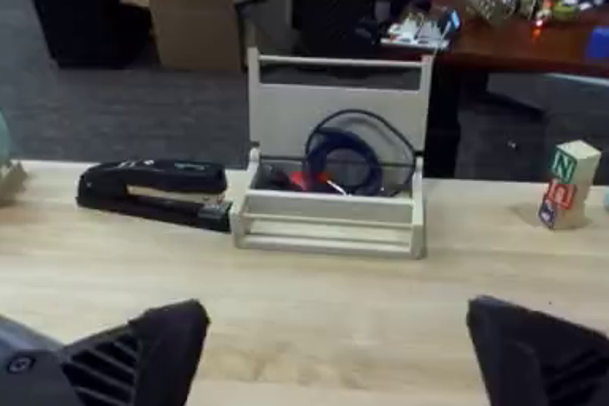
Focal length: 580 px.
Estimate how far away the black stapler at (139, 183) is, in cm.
63.8
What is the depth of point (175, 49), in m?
3.20
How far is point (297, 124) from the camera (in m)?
0.60
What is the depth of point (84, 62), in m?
3.27
